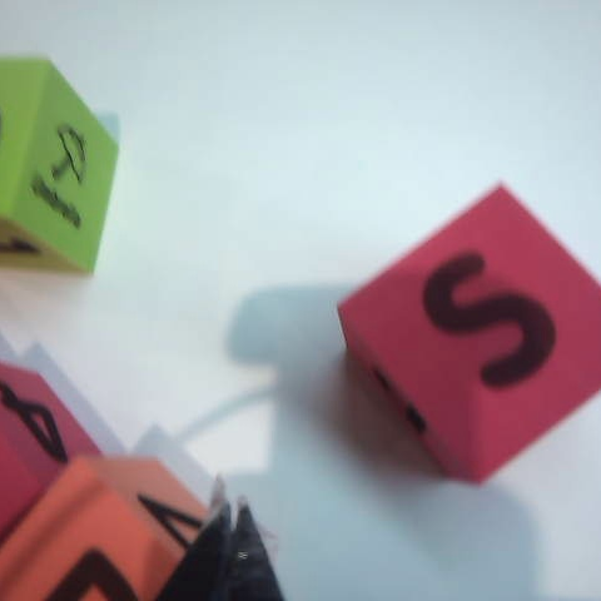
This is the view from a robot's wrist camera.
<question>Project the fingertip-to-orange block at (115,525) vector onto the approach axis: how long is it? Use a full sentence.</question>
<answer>Along the gripper's pointing direction, the orange block at (115,525) lies ahead of the fingertips by 2.1 centimeters.</answer>
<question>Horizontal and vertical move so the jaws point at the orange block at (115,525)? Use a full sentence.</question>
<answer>You point straight at the orange block at (115,525) after moving 3.0 centimeters to the left and 3.0 centimeters down.</answer>
